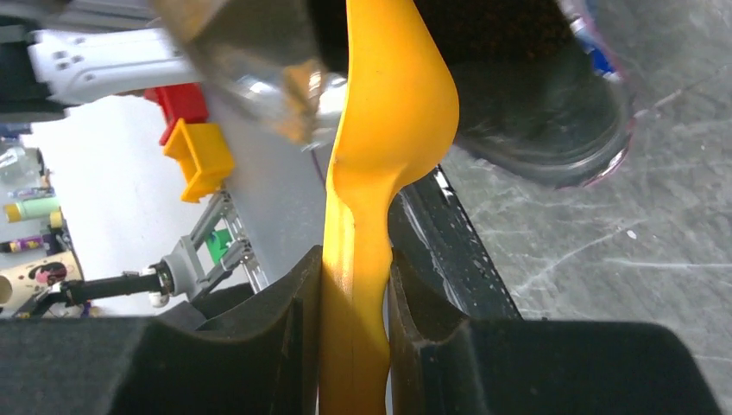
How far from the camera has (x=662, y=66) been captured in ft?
0.910

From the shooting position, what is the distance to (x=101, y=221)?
82.43 inches

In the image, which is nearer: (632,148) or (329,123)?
(329,123)

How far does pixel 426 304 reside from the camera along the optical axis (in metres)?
0.086

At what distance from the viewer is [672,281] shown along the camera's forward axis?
30.0 cm

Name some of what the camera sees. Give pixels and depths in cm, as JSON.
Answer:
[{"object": "scoop", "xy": [393, 104], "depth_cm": 12.0}]

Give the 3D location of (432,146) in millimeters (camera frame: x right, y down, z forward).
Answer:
(21, -21, 131)

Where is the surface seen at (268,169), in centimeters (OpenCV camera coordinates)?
(-19.3, -6.6, 68.9)

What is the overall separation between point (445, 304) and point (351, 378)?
0.039 metres

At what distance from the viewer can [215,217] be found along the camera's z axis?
2.894ft

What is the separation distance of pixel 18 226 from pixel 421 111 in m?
2.647

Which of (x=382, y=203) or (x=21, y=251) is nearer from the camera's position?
(x=382, y=203)

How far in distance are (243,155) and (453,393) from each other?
761mm

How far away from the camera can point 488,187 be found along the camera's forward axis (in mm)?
397

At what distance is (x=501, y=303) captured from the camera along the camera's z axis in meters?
0.411

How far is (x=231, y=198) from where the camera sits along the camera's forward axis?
2.695ft

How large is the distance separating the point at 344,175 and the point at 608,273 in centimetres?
31.1

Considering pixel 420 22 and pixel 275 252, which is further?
pixel 275 252
